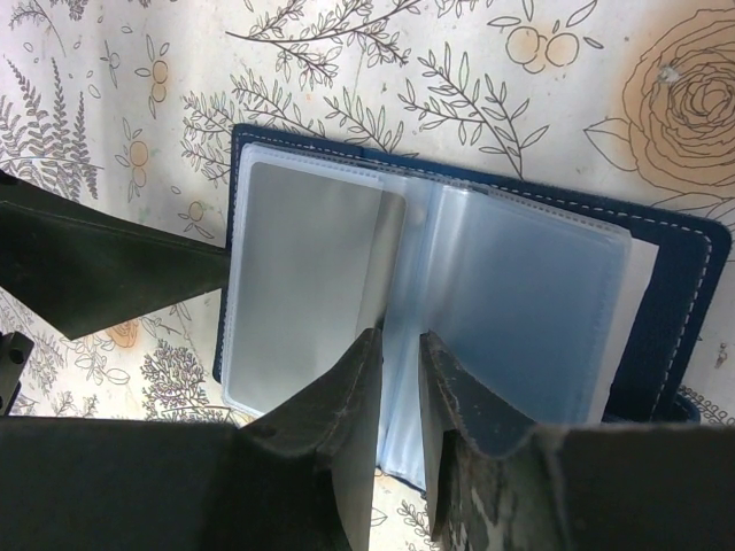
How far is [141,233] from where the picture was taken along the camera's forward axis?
0.577 ft

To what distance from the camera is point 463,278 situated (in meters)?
0.136

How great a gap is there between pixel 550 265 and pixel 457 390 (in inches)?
1.80

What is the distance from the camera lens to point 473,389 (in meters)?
0.096

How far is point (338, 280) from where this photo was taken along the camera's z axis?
0.514ft

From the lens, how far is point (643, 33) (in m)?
0.112

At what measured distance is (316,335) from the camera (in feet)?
0.541

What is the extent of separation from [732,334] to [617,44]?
0.074 m

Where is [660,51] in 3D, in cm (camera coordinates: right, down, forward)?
(6.8, -5.2, 11.0)

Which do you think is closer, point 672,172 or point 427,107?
point 672,172

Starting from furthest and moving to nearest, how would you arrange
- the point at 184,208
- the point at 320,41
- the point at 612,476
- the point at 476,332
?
the point at 184,208 > the point at 320,41 > the point at 476,332 > the point at 612,476

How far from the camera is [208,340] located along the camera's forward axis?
0.214m

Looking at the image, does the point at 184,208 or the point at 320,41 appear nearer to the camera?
the point at 320,41

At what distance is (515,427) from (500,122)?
0.088 meters

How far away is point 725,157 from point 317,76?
12.0 cm

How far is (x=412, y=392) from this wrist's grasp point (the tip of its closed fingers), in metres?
0.017

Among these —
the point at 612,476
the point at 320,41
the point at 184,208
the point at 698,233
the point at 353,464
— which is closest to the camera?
the point at 612,476

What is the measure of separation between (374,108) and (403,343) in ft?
0.240

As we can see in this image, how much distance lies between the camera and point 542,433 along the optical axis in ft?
0.119

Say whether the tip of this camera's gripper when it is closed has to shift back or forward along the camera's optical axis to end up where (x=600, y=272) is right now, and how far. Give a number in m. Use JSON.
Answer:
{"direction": "back", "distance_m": 0.034}

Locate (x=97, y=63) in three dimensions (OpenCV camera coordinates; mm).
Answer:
(-121, -95, 230)

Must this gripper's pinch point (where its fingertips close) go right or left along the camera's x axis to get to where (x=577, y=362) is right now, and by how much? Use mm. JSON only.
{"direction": "right", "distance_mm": 43}

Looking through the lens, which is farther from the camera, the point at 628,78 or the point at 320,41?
the point at 320,41

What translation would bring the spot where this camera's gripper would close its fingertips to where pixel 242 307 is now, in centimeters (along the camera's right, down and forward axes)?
(-5.4, -0.9, 3.1)

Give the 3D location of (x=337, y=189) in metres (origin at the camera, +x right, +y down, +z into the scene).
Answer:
(-0.009, -0.026, 0.152)

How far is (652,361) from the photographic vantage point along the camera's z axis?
11.7 cm

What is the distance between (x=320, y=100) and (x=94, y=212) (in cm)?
8.6
